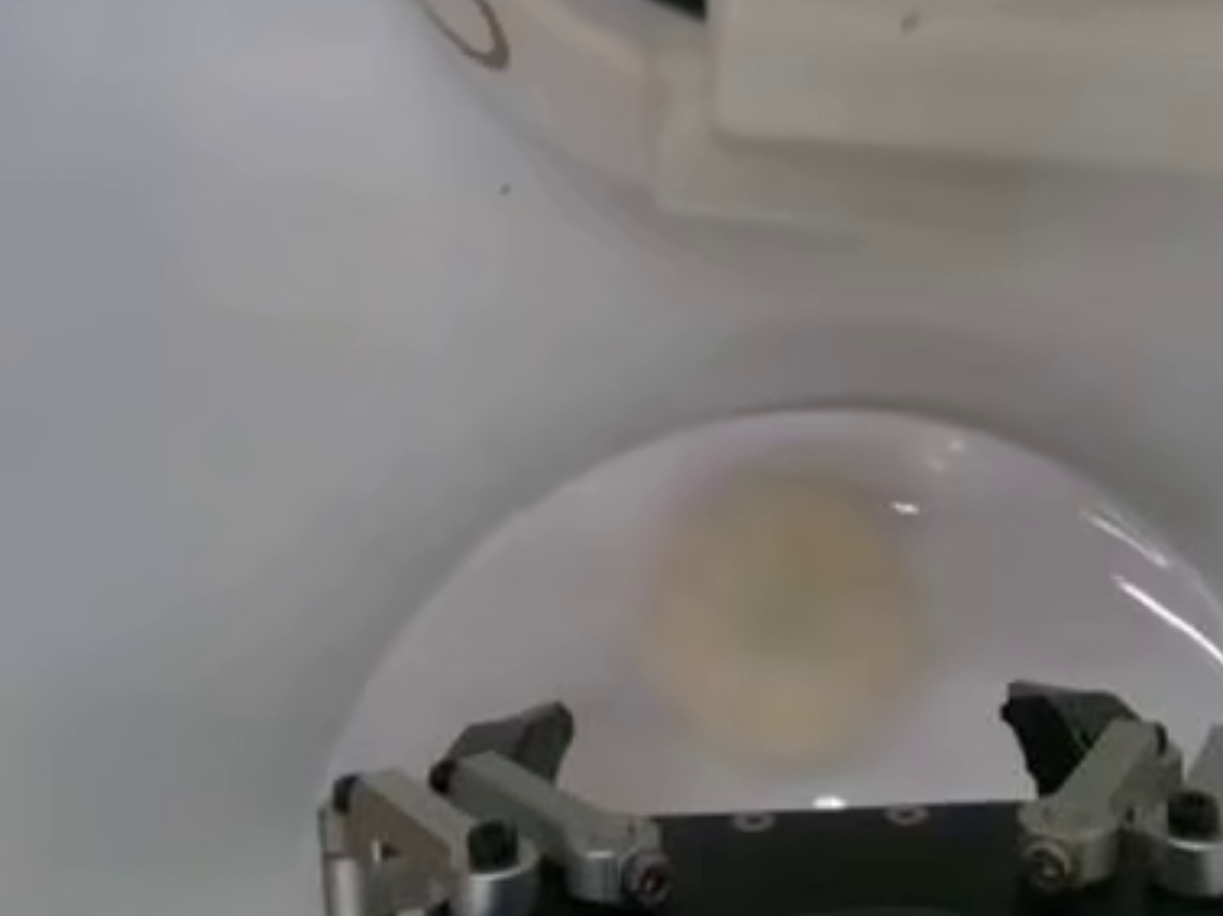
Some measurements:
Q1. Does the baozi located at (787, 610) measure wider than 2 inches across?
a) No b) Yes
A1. b

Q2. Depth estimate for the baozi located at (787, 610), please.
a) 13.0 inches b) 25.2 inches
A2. a

